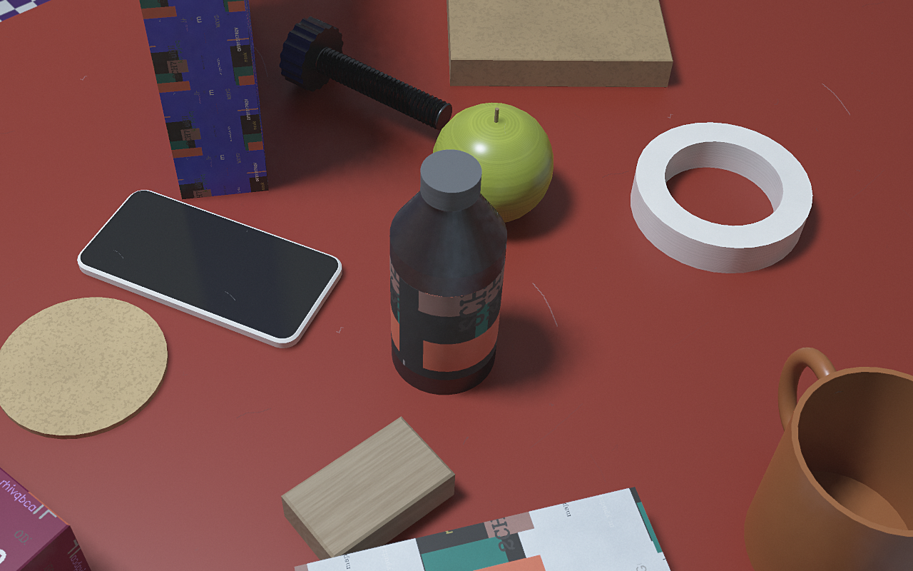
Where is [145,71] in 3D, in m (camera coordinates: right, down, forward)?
(-0.223, -0.154, 0.828)

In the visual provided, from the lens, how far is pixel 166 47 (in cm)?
65.5

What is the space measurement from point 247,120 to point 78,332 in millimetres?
162

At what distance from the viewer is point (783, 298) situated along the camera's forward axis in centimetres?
71.3

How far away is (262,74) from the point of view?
2.724 ft

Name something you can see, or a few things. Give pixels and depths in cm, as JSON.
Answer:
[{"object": "coaster", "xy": [81, 367], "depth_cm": 65.7}, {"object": "mug", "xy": [847, 463], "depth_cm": 62.0}]

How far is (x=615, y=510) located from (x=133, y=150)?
0.410 metres

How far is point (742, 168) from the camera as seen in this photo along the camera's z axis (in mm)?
776

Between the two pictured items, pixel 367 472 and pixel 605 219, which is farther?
pixel 605 219

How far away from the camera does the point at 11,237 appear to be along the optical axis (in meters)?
0.723

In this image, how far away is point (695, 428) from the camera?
0.650 m

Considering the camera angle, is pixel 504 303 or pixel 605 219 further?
pixel 605 219

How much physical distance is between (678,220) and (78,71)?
43.7 cm

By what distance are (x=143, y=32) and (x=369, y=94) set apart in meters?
0.193

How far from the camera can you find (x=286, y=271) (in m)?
0.702

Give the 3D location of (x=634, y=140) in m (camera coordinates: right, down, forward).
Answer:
(0.123, -0.101, 0.799)

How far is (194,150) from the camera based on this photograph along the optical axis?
0.718 meters

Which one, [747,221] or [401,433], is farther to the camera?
[747,221]
